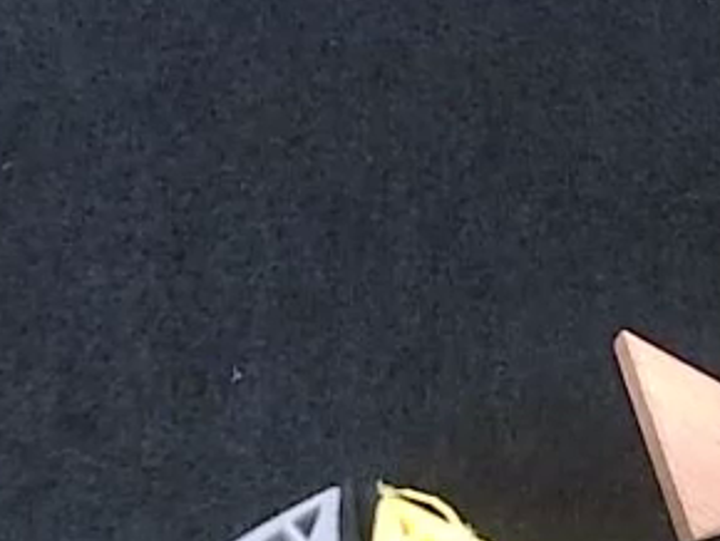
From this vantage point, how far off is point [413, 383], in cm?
About 18.1 centimeters
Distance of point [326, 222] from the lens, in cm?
About 19.2 centimeters
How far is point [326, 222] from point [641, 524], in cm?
About 7.2 centimeters
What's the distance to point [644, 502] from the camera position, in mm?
About 173 millimeters
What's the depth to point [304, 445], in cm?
About 17.6 centimeters
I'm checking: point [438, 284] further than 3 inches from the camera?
Yes
